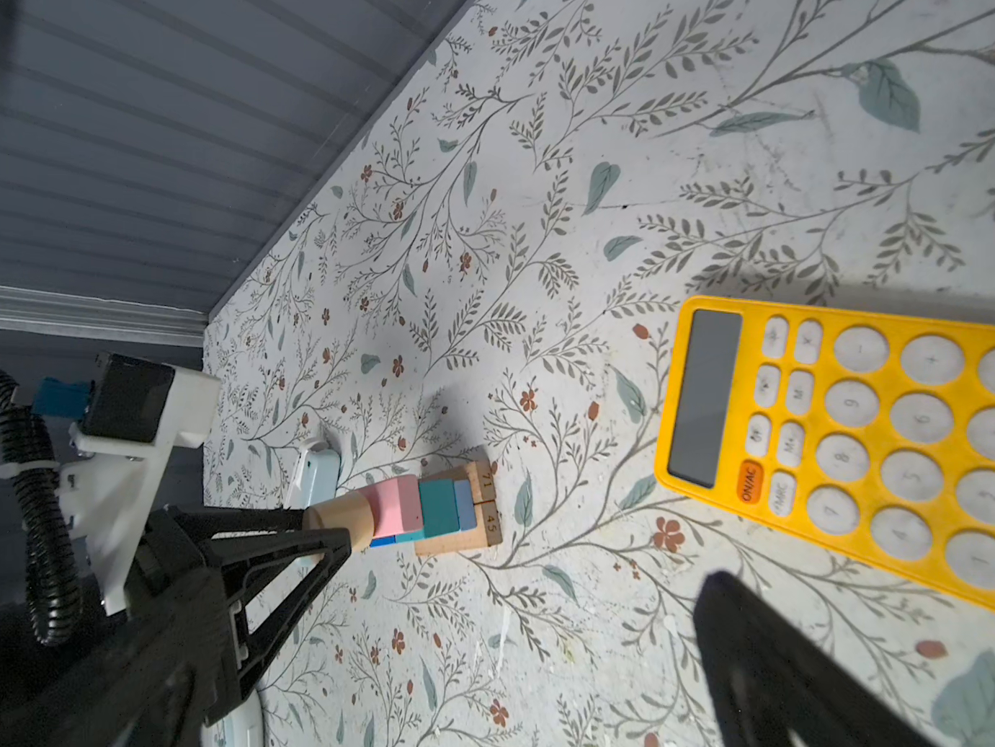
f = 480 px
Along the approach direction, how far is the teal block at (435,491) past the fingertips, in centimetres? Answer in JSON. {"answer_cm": 16.0}
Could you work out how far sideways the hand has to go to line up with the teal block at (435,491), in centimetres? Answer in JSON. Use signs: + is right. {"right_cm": -1.3}
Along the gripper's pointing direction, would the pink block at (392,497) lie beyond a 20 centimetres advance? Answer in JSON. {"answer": false}
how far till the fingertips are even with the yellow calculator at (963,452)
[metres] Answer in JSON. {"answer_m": 0.063}
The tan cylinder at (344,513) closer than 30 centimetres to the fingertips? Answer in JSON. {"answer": true}
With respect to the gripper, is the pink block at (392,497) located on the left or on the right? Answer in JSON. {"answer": "left"}
